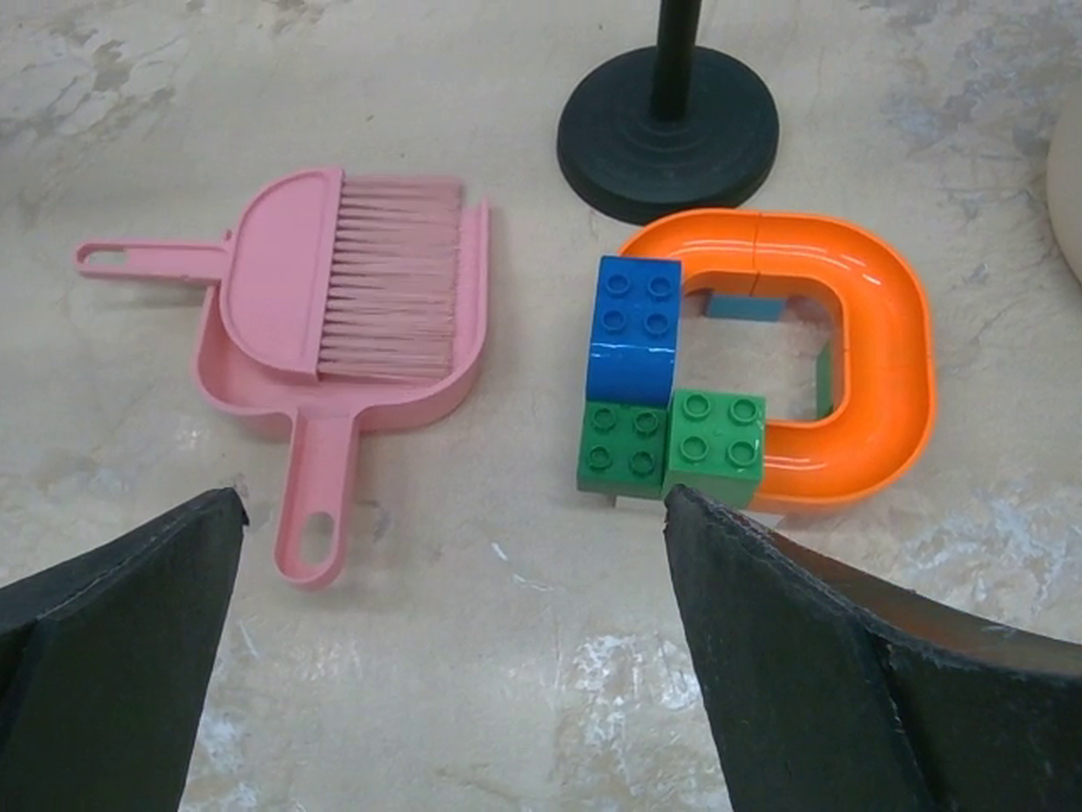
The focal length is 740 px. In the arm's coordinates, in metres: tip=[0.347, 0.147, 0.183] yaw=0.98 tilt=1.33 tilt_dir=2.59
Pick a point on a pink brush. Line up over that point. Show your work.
Pink brush: at (344, 308)
Going straight down, the gripper lands at: (527, 684)
Gap right in the picture ~ -0.081 m
Gap up in the picture ~ 0.180 m
Picture right, in the arm's axes = (cos(yaw), sin(yaw)) = (cos(0.98), sin(0.98)) = (0.557, 0.830)
Picture up, in the arm's axes = (-sin(yaw), cos(yaw)) = (-0.830, 0.557)
Move = gap right * picture right + gap up * picture up = -0.081 * (0.557, 0.830) + 0.180 * (-0.830, 0.557) = (-0.195, 0.033) m
New position = tip + move = (0.347, 0.147) + (-0.195, 0.033) = (0.152, 0.180) m
Distance to move = sqrt((-0.195)**2 + 0.033**2) = 0.198 m
Lined up before moving (within 0.02 m)? 0.198 >= 0.02, so no
